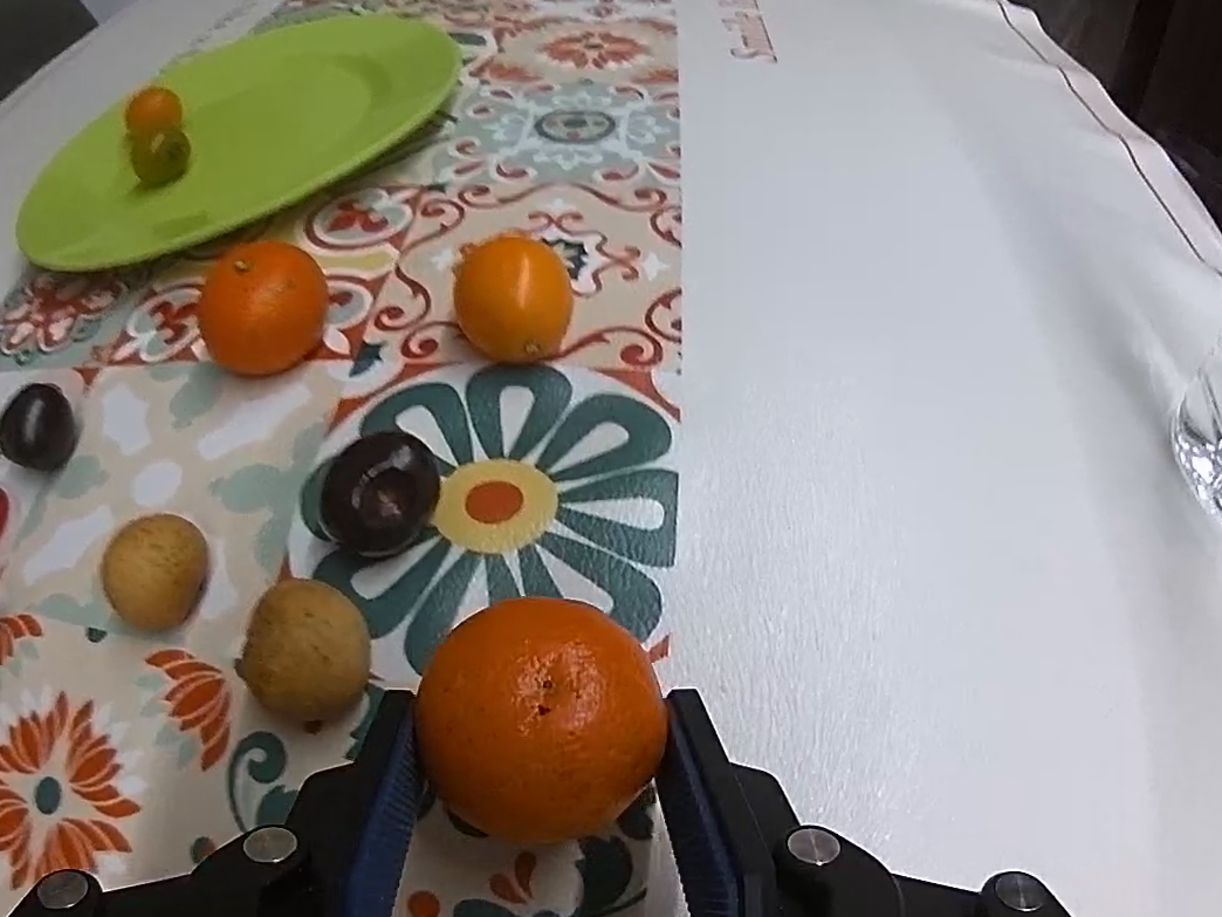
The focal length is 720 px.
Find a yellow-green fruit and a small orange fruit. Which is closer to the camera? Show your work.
Yellow-green fruit: at (304, 661), depth ≈ 13.0 cm
Small orange fruit: at (539, 698), depth ≈ 10.2 cm
Compare the depths: 10.2 < 13.0
Answer: small orange fruit
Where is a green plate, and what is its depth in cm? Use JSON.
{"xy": [285, 111], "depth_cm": 28.9}
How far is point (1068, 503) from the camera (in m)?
0.16
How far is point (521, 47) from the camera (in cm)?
31.6
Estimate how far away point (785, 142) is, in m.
0.25
